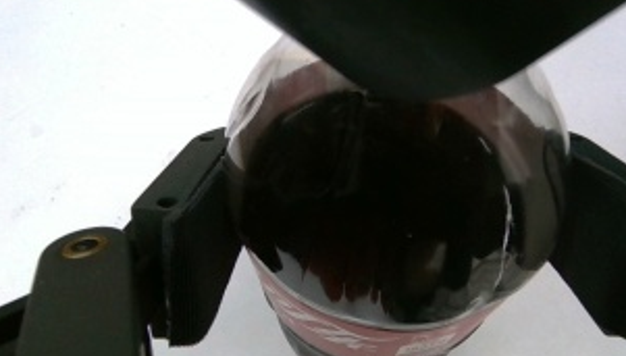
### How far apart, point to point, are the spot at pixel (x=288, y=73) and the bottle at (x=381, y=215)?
0.029 meters

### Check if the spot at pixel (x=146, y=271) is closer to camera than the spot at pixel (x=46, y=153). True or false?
true

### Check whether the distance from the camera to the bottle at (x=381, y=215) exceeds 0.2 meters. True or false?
false

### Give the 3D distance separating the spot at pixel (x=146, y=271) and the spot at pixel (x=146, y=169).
0.194 meters

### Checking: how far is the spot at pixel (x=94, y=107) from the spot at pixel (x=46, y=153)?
0.037 meters

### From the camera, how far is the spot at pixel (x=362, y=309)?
0.075 meters

